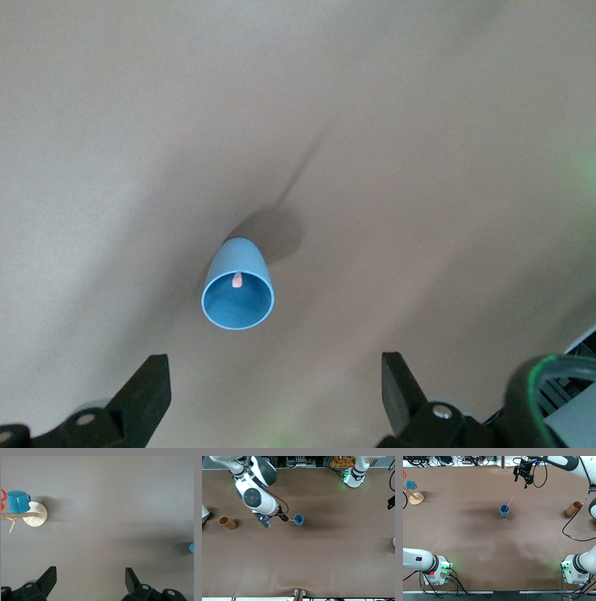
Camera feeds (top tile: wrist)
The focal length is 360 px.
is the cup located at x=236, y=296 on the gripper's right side No.
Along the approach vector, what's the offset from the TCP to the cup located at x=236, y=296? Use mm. 279mm.
